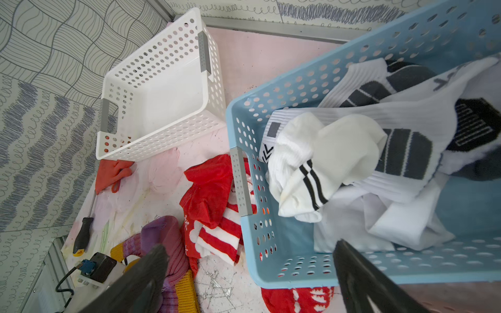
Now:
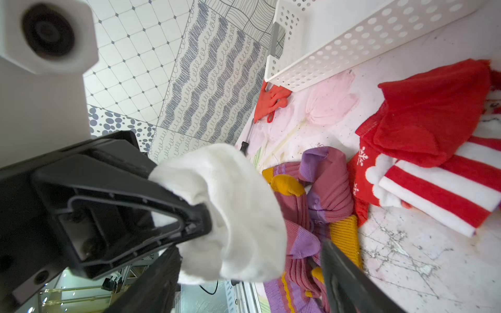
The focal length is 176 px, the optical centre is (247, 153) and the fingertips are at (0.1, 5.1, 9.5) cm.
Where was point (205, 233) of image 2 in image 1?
out of view
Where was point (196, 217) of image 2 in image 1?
out of view
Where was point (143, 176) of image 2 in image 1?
out of view
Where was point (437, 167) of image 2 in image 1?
[218, 226]
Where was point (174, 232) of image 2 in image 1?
out of view
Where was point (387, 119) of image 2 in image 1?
[196, 192]
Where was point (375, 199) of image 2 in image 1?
[198, 254]
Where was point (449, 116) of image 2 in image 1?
[218, 192]
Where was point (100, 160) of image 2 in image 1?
out of view
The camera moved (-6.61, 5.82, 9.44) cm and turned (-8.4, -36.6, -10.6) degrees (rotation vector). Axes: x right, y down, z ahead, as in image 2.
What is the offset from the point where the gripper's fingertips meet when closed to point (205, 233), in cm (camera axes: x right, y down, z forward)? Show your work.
Same point in image 1: out of view, so can't triangulate
Estimated depth ≈ 8.8 cm
Right of the camera ≈ -2.2 cm
Down from the camera ≈ 3.8 cm
From the fingertips = (right, down, depth) - fingertips = (-2.2, 3.8, 8.8) - (0.1, 5.1, 9.5) = (-2.3, -1.3, -0.7) cm
If I closed now, would that point be between the fingertips? maybe
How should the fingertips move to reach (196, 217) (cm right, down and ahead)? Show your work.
Same point in image 1: out of view, so can't triangulate
Estimated depth ≈ 8.7 cm
Right of the camera ≈ -2.6 cm
Down from the camera ≈ 3.0 cm
From the fingertips = (right, down, depth) - fingertips = (-2.6, 3.0, 8.7) - (0.1, 5.1, 9.5) = (-2.7, -2.1, -0.8) cm
If I closed now, would that point be between the fingertips? no
